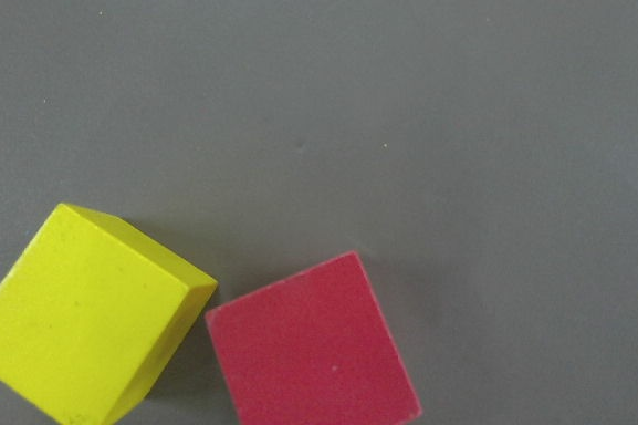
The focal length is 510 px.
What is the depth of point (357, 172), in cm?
21.2
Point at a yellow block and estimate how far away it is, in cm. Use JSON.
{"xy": [95, 306], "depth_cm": 15.1}
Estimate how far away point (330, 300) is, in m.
0.151
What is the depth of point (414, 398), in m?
0.145
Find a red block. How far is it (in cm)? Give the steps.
Location: (307, 352)
Opposite edges: (233, 397), (388, 333)
Span in pixels = √((388 − 233)² + (397 − 333)²) = 168 px
Actual span ≈ 4.8 cm
Depth = focal length × actual span ÷ span in pixels = 510 × 4.8 ÷ 168 = 14.6 cm
